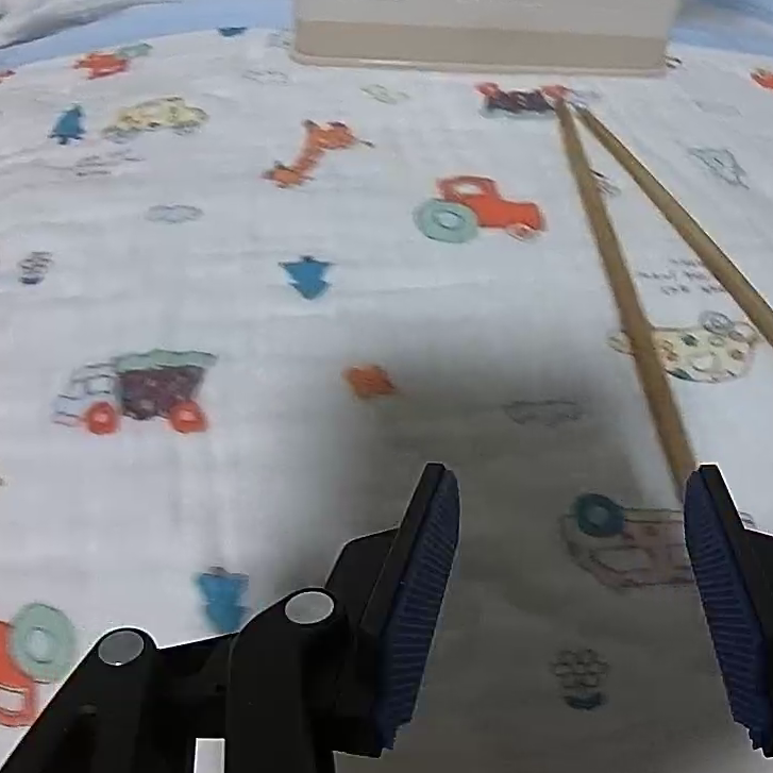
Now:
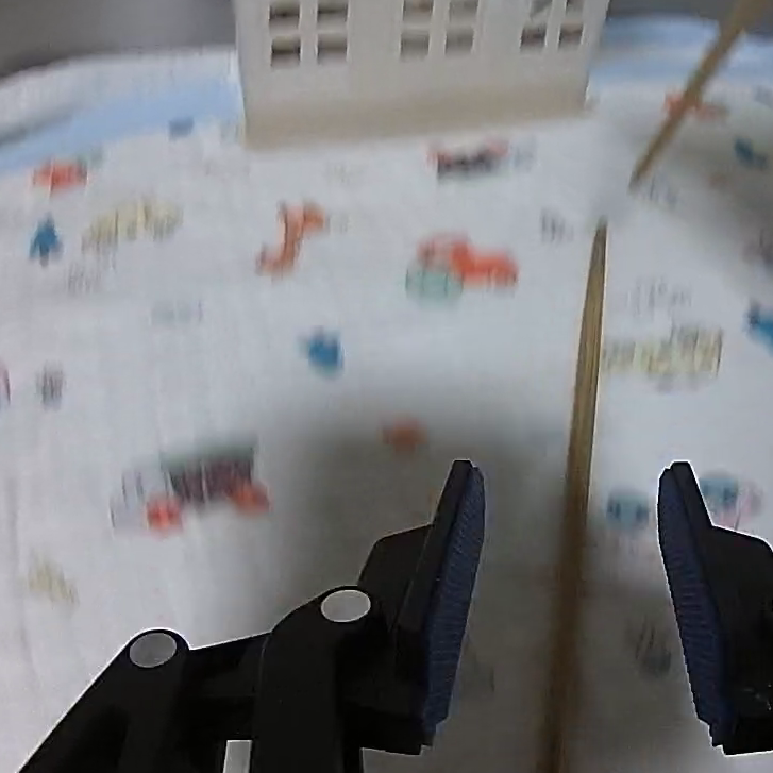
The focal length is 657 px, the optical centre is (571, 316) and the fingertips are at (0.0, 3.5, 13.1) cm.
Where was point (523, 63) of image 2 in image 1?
[597, 8]
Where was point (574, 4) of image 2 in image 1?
out of view
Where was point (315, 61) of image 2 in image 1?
out of view
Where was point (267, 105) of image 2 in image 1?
[316, 15]
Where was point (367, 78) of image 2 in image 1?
out of view
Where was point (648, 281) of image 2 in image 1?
[687, 259]
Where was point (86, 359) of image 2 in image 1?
[75, 249]
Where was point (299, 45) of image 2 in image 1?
out of view
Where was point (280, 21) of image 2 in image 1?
out of view
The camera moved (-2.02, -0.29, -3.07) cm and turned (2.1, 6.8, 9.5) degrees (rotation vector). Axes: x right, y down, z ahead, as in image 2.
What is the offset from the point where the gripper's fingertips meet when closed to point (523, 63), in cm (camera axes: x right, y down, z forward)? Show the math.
Match in image 1: (597, 8)
Lens distortion: large, but it mostly cancels out here
Corrected for the turn = (597, 8) rotated by (-2.1, -6.8, -9.5) degrees = (471, 41)
Parallax in x = 471 - 523 = -52 px
Pixels from centre = 471 - 571 = -100 px
Depth = (focal length * move right - pixels from centre * move ahead) / parallax = (657 * (-2.02) - (-100) * (-3.07)) / (-52) = (-1327.14 - 307) / (-52) = -1634.14 / (-52) = 31.4 cm
Right of the camera ≈ -2.4 cm
Down from the camera ≈ -12.8 cm
Offset = (right, down, depth) - fingertips = (-2.4, -12.8, 31.4) - (0.0, 3.5, 13.1) = (-2.4, -16.3, 18.3) cm
Between the fingers? no
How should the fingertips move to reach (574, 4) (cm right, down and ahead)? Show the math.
Match in image 1: out of view, so can't triangulate
Depth ≈ 30.8 cm
Right of the camera ≈ 0.2 cm
Down from the camera ≈ -15.9 cm
Offset = (right, down, depth) - fingertips = (0.2, -15.9, 30.8) - (0.0, 3.5, 13.1) = (0.2, -19.4, 17.7) cm
Between the fingers? no
